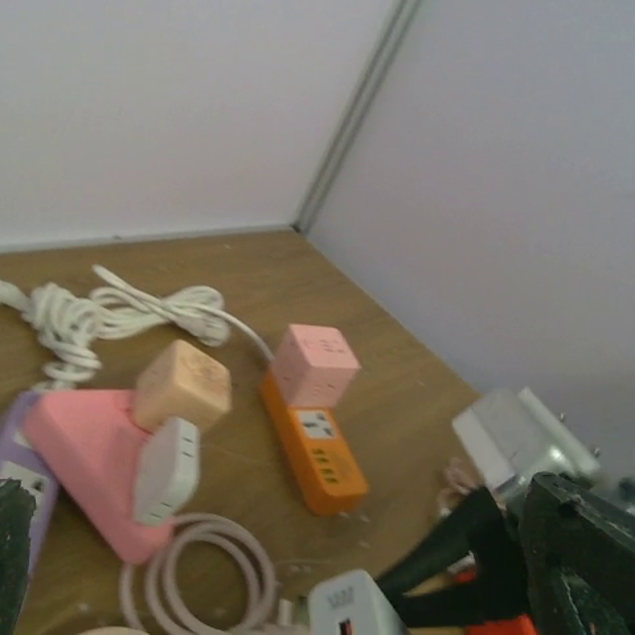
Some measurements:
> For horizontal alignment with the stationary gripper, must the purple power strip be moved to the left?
no
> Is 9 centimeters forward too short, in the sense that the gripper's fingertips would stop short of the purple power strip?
yes
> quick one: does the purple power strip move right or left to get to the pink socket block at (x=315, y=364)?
right
